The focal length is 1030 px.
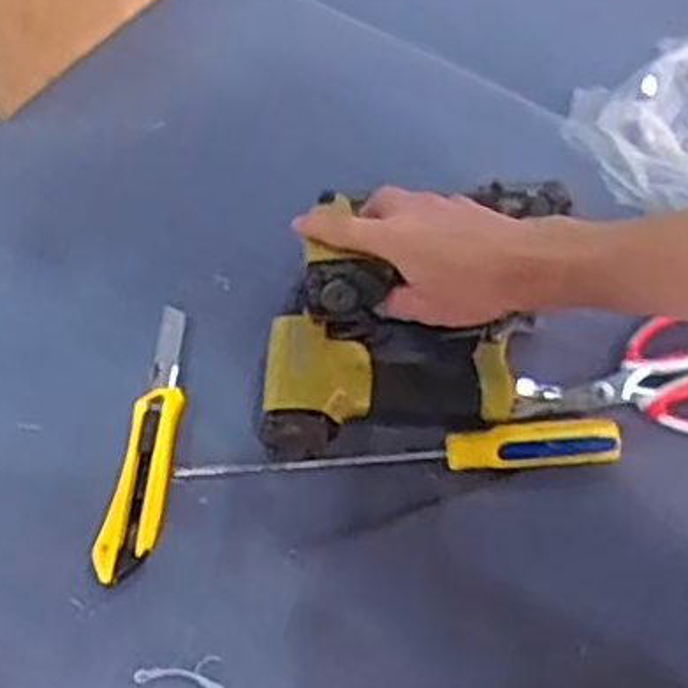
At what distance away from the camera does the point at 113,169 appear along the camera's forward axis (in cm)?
85.9

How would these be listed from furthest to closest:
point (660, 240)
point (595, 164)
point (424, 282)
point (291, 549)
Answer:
point (595, 164) → point (291, 549) → point (424, 282) → point (660, 240)

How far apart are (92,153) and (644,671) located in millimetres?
572

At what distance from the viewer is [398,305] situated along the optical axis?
0.623 meters

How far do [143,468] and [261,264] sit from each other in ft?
0.629

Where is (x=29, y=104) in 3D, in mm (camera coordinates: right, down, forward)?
(-271, -205, 866)

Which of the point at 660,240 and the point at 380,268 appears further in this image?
the point at 380,268

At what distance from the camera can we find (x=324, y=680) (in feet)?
2.094

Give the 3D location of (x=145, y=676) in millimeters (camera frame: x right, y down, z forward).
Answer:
(-120, 200, 639)

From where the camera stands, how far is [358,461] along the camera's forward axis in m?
0.711

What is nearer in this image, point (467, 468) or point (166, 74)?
point (467, 468)

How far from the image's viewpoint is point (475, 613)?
26.04 inches

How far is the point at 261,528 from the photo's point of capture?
687mm

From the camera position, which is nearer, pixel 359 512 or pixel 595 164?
pixel 359 512

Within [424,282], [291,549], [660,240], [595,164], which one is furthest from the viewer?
[595,164]

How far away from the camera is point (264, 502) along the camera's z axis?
0.699 metres

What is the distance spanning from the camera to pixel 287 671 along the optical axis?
0.642 m

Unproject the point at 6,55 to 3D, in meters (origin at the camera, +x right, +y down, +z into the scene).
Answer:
(-0.274, -0.233, 0.812)

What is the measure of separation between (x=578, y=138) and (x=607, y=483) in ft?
1.027

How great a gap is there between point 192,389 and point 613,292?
320 mm

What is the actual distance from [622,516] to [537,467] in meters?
0.063

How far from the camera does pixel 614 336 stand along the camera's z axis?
76.6 cm

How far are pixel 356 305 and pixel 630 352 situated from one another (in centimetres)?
23.1
